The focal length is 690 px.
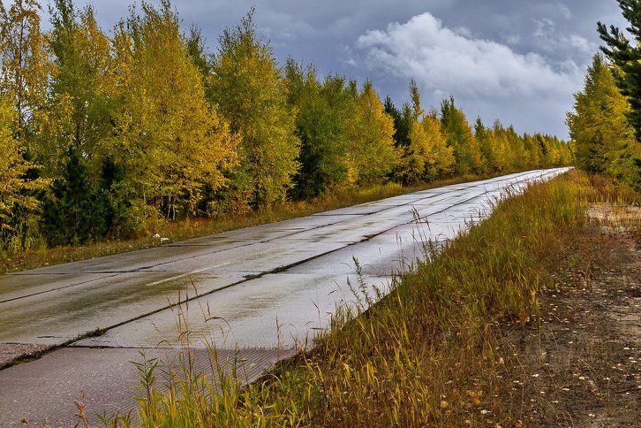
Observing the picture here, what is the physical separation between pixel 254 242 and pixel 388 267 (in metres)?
6.69

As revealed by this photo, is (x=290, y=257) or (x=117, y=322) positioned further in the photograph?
(x=290, y=257)

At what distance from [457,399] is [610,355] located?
2.29 meters

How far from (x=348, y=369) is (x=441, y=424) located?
2.57 ft

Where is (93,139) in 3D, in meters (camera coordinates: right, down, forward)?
(-9.28, -3.07, 28.25)

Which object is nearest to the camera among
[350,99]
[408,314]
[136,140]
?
[408,314]

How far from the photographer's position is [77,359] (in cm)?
684

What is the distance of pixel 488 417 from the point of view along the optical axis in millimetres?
5108

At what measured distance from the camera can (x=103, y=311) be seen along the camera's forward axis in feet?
30.5

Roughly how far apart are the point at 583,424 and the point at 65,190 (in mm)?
20620

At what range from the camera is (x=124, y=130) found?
2514 centimetres

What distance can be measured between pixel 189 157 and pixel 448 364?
2208 centimetres

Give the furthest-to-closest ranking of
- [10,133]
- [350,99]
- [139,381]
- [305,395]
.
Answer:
1. [350,99]
2. [10,133]
3. [139,381]
4. [305,395]

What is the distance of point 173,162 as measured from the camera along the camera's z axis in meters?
25.8

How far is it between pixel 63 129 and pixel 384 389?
85.7ft

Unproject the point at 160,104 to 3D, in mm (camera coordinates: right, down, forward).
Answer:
(-6148, -4198, 26415)

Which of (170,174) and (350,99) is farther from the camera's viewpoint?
(350,99)

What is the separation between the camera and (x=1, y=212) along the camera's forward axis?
65.5 ft

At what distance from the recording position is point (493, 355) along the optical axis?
6648 mm

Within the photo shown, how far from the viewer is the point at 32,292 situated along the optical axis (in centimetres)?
1144

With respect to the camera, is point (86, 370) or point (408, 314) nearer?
point (86, 370)

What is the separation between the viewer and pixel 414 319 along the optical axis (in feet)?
25.1

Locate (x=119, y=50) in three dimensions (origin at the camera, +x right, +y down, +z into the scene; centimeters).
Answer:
(-904, -734, 3086)
